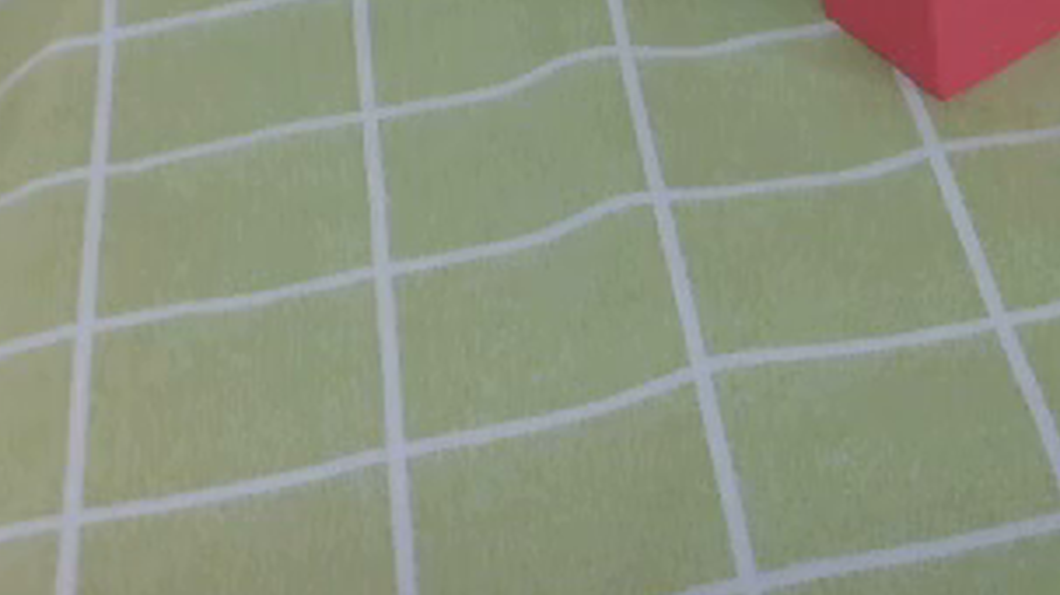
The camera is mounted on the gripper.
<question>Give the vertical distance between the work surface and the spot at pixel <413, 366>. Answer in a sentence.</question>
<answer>It's 0.0 centimetres up.</answer>
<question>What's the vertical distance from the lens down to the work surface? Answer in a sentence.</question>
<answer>The camera is at 24.7 centimetres.</answer>
